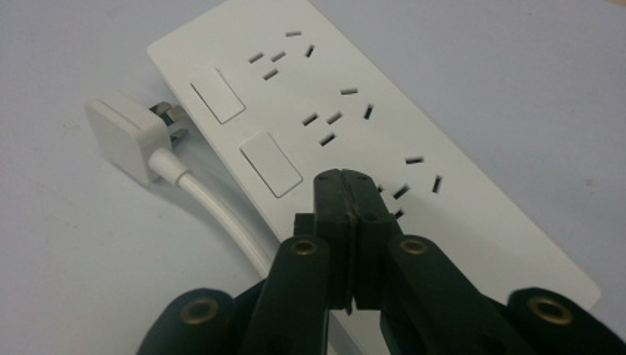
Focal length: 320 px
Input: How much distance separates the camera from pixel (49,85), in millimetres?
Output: Looks like 186 mm.
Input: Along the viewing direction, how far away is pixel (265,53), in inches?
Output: That's 6.2 in.
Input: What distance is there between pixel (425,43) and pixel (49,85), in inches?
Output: ~8.7 in
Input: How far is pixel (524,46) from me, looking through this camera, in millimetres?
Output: Somewhere near 184 mm.
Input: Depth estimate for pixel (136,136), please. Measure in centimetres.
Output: Somewhere near 13.3 cm.
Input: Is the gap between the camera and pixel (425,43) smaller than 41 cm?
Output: yep
